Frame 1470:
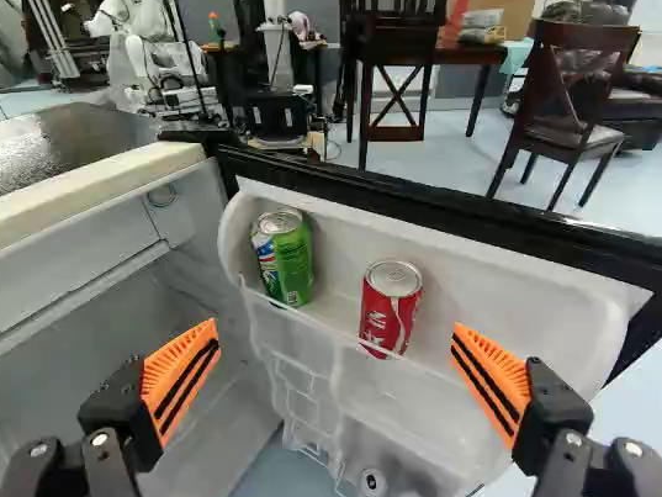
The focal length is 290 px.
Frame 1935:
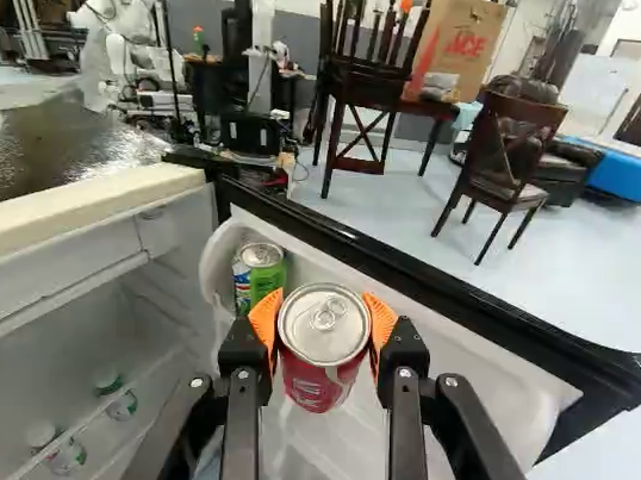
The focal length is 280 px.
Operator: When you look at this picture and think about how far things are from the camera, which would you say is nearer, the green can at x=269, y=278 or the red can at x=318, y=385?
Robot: The red can sits closer.
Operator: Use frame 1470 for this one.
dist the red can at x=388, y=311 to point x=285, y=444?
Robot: It's about 67.3 cm.
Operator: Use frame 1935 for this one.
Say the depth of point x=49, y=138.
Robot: Estimated at 38.7 cm.
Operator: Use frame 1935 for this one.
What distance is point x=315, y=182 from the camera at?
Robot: 245.0 cm.
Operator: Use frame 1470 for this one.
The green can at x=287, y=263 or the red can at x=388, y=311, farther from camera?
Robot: The green can is farther.
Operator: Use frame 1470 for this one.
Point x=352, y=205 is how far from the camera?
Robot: It's roughly 29.9 cm from the lens.
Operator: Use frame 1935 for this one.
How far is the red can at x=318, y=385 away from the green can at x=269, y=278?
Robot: About 18.2 cm apart.
